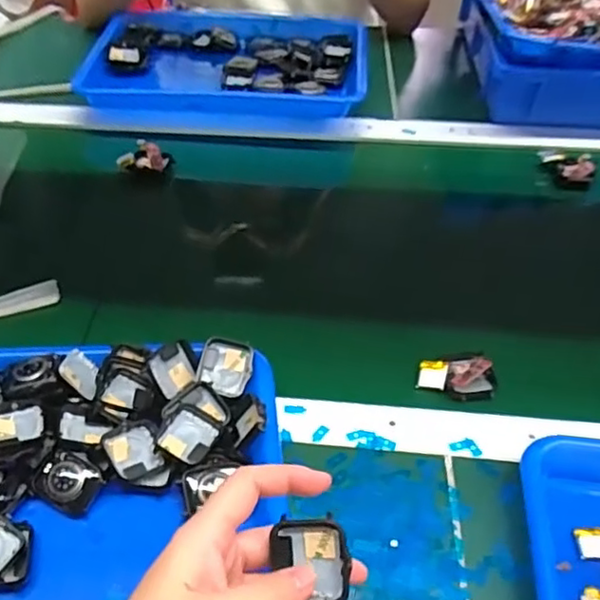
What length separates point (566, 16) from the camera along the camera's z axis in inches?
30.38

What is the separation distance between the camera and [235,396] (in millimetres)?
437

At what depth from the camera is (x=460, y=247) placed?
1301 millimetres

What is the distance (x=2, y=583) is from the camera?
1.051 ft

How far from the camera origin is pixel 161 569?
248 mm

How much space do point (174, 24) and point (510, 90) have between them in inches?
16.84

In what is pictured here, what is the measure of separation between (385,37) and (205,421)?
2.385ft

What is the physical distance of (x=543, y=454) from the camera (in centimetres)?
41.6

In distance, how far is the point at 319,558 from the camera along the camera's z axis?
290 mm

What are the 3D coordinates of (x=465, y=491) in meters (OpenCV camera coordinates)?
(0.111, 0.133, 0.421)

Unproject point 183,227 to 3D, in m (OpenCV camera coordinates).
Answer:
(-0.179, -0.095, 0.956)

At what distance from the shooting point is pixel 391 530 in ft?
1.274

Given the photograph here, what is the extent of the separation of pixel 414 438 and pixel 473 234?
0.901 meters

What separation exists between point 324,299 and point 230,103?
1.717ft

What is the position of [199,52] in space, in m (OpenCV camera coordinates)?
(-0.137, -0.294, 0.878)

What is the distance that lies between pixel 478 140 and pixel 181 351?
47.9 cm

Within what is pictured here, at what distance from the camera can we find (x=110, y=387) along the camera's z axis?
42.4 centimetres
